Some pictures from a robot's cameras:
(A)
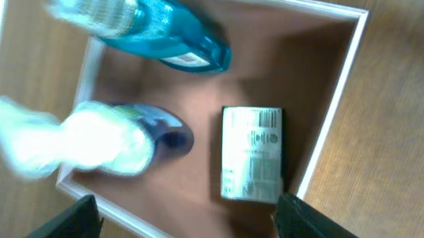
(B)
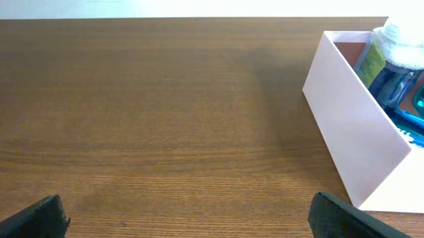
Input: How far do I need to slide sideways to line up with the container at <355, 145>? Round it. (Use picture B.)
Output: Right by 16 cm
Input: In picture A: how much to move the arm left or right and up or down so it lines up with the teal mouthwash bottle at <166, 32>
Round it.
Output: Left by 1 cm, up by 5 cm
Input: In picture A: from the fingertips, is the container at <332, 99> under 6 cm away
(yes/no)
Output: No
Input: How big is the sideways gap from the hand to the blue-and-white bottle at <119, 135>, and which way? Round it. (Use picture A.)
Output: Left by 5 cm
